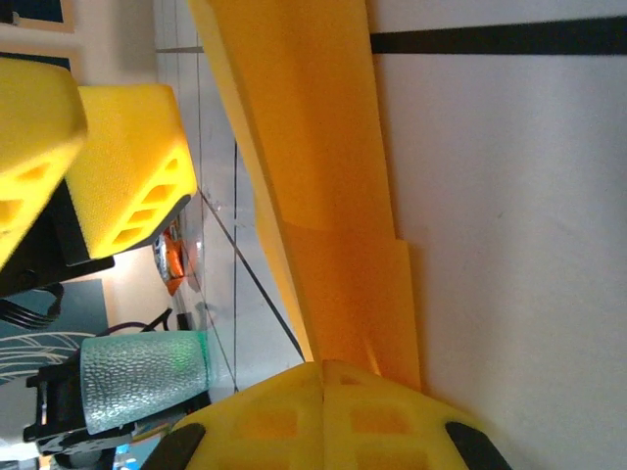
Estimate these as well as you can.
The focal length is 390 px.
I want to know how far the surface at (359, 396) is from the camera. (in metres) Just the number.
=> 0.072
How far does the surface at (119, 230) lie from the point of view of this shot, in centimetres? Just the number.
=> 12.3
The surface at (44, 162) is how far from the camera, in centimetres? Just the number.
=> 7.4
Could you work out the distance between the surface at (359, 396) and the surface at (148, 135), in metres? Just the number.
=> 0.082
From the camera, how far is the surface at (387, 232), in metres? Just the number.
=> 0.081
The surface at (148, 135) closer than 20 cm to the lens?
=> yes
